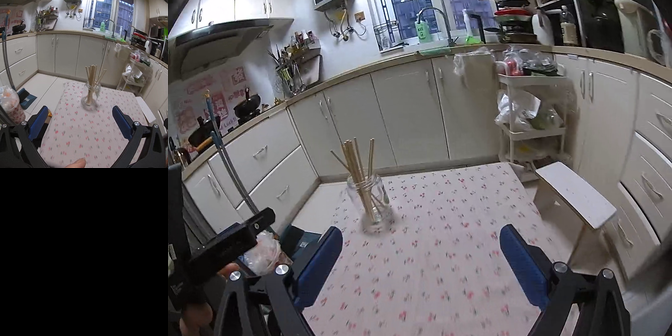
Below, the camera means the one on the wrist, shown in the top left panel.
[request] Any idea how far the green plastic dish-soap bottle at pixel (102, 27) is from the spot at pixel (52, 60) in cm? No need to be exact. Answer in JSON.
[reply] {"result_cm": 119}
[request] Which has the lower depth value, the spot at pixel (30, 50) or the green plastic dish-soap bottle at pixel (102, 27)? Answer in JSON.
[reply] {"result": "spot at pixel (30, 50)"}
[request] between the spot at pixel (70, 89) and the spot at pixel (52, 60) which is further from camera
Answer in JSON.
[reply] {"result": "spot at pixel (52, 60)"}
